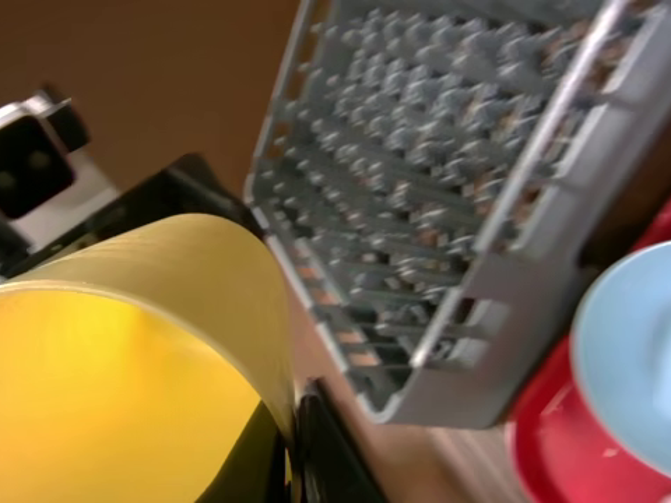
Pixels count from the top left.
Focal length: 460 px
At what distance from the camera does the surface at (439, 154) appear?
roughly 46.5 cm

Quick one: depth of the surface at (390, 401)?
roughly 34.7 cm

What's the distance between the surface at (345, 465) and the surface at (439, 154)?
roughly 43.3 cm

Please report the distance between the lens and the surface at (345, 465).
roughly 6.4 cm

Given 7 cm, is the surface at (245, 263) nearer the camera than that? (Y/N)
N

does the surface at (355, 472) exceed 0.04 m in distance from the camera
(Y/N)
Y

